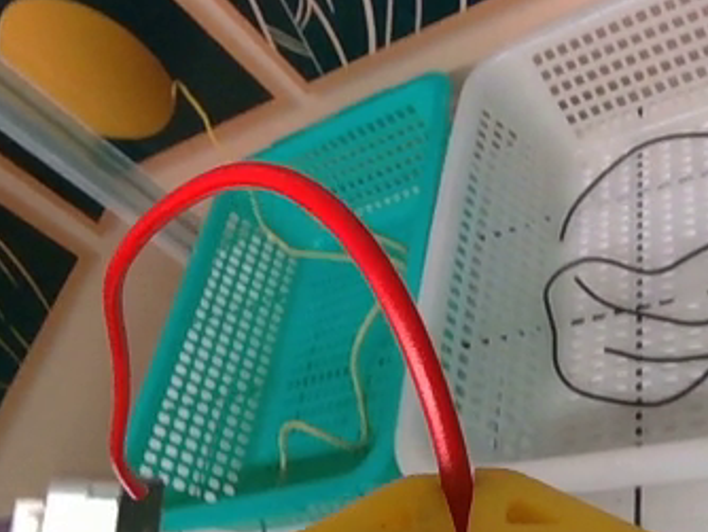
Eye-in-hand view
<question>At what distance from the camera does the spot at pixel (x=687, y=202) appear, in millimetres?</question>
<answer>I'd estimate 547 mm.</answer>
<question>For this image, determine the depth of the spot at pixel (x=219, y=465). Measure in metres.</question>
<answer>Estimated at 0.67 m.</answer>
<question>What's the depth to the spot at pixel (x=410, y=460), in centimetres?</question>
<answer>Looks like 45 cm.</answer>
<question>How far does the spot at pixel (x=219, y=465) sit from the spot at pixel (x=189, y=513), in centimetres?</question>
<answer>13 cm</answer>
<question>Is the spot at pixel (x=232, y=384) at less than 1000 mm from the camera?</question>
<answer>yep</answer>
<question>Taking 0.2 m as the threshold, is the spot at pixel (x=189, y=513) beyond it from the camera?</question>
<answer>yep</answer>
